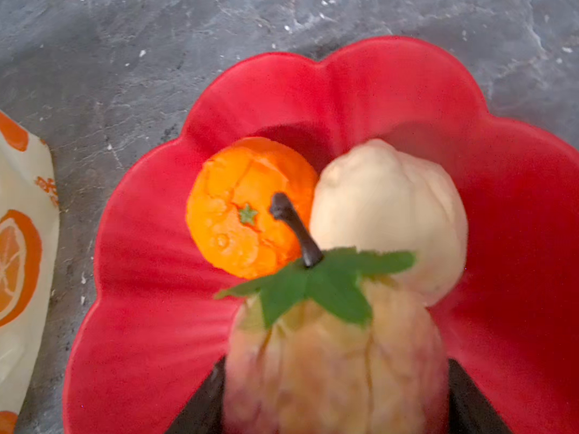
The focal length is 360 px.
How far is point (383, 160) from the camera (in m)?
0.151
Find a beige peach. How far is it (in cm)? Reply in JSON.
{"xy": [390, 213], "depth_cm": 14.3}
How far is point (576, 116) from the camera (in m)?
0.190
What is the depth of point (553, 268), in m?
0.146
